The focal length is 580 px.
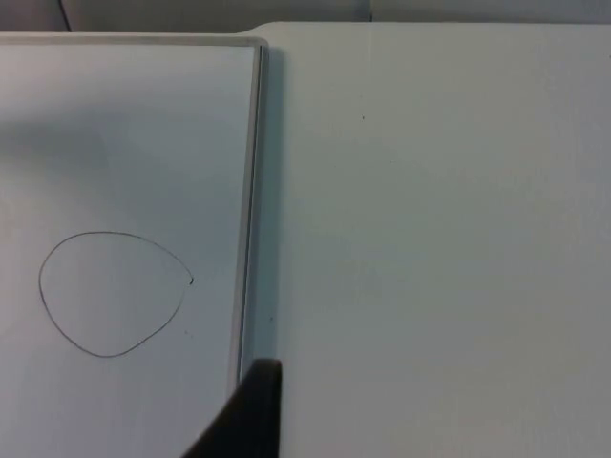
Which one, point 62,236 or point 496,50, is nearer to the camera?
point 62,236

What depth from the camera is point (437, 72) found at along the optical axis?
2.097ft

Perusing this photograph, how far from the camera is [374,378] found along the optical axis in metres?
0.403

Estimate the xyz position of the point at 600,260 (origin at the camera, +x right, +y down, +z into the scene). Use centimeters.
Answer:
(23.5, 1.2, 46.6)

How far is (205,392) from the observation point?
393mm

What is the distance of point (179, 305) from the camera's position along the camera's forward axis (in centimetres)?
43.6

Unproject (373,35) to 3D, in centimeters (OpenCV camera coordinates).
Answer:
(8.2, -24.8, 69.0)

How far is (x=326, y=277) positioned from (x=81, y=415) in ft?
0.654

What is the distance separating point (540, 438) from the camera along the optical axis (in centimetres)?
37.5

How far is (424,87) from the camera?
621mm

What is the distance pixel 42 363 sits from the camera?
0.406 metres

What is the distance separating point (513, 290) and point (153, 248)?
28.5cm

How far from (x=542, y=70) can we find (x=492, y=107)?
95 mm

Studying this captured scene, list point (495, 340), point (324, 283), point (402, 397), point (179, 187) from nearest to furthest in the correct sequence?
point (402, 397) → point (495, 340) → point (324, 283) → point (179, 187)

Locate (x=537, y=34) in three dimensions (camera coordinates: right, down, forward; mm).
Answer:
(272, -247, 687)

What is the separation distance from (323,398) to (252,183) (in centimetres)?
21.2

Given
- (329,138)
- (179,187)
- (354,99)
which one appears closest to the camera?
(179,187)

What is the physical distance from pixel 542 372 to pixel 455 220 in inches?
5.77

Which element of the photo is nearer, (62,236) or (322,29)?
(62,236)

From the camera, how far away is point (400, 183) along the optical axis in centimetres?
52.6

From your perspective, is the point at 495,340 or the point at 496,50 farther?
the point at 496,50

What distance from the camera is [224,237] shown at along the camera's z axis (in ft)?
1.573

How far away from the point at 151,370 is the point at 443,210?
0.898 feet
